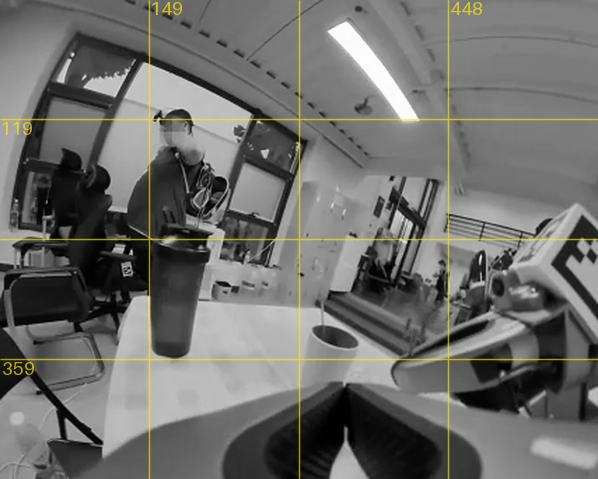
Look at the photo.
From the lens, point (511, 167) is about 2.1 m away.
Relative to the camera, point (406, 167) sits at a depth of 3.3 m.
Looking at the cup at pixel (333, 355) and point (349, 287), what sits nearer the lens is the cup at pixel (333, 355).
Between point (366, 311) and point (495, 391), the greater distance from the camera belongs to point (366, 311).
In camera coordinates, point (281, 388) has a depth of 0.3 m.
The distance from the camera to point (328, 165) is 3.5 m.
